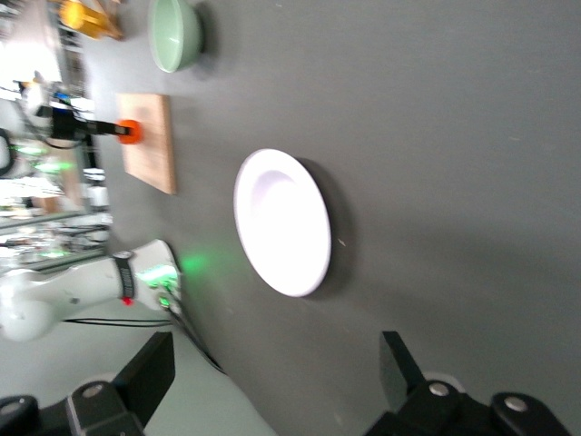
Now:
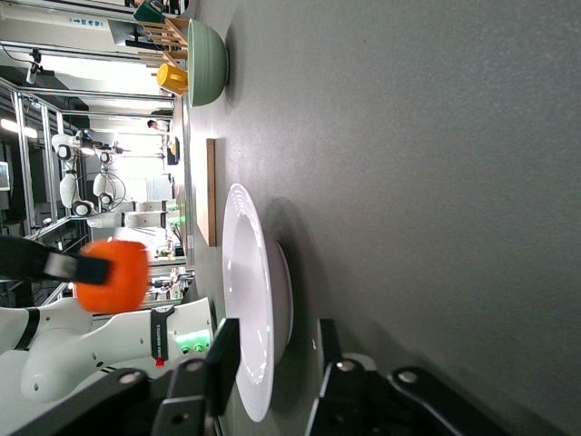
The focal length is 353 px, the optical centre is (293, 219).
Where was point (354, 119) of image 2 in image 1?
[380, 124]
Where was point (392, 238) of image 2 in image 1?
[406, 183]
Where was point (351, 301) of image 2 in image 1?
[375, 214]
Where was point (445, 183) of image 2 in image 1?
[436, 162]
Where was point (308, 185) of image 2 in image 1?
[335, 153]
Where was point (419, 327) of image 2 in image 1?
[421, 219]
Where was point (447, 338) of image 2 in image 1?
[435, 220]
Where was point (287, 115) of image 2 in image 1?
[309, 106]
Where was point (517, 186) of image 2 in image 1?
[466, 166]
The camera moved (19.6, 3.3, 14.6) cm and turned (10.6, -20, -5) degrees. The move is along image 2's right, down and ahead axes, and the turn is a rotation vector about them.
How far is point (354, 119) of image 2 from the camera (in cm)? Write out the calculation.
Match in image 1: (380, 124)
Lens distortion: small
Corrected for the turn = (380, 124) rotated by (-10.6, 20, 5) degrees = (531, 197)
Parallax in x = 531 - 354 = 177 px
Pixels from centre = 531 - 293 = 238 px
Depth = (focal length * move right - pixels from centre * move ahead) / parallax = (353 * 19.6 - 238 * 14.6) / 177 = (6918.8 - 3474.8) / 177 = 3444 / 177 = 19.5 cm
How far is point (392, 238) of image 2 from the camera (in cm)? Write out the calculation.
Match in image 1: (406, 183)
Lens distortion: small
Corrected for the turn = (406, 183) rotated by (-10.6, 20, 5) degrees = (567, 267)
Parallax in x = 567 - 392 = 175 px
Pixels from centre = 567 - 293 = 274 px
Depth = (focal length * move right - pixels from centre * move ahead) / parallax = (353 * 19.6 - 274 * 14.6) / 175 = (6918.8 - 4000.4) / 175 = 2918.4 / 175 = 16.7 cm
